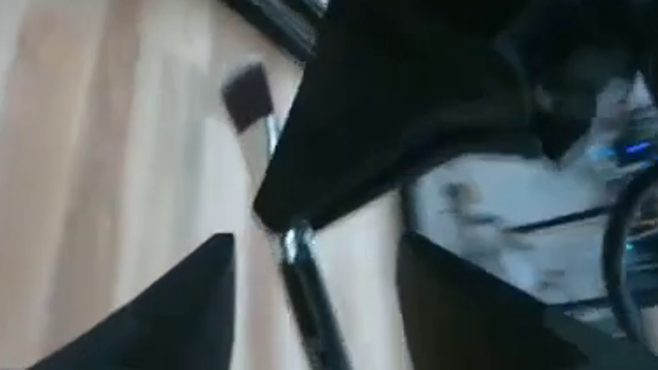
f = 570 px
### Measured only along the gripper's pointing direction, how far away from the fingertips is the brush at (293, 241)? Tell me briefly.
Close to 36 mm.

